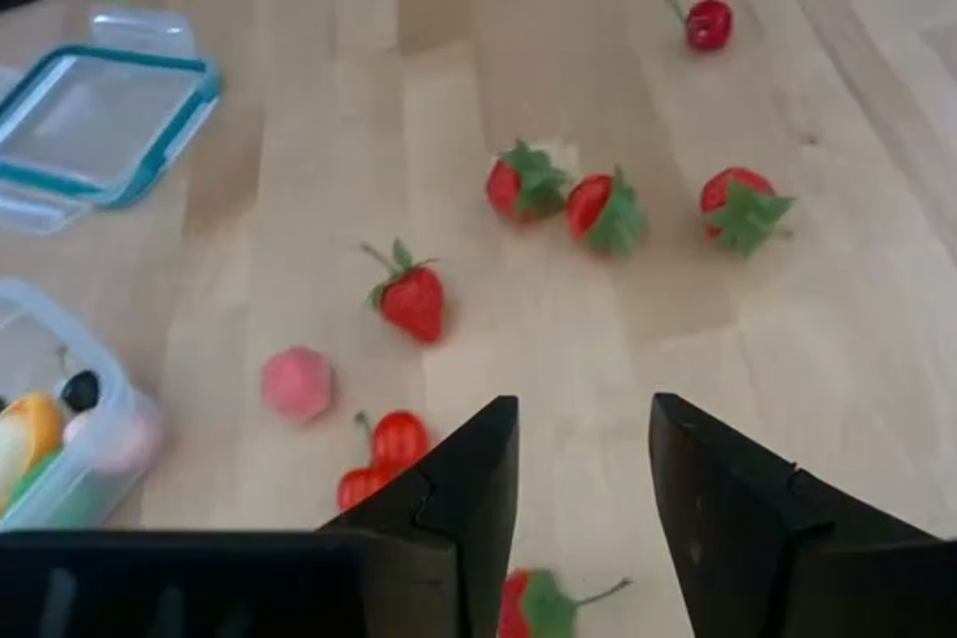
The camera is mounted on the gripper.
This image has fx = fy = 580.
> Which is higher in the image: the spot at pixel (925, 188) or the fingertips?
the spot at pixel (925, 188)
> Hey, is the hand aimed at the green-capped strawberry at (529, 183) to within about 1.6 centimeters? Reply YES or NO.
NO
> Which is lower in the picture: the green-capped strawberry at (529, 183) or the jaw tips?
the jaw tips
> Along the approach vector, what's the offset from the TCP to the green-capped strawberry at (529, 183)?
0.18 meters
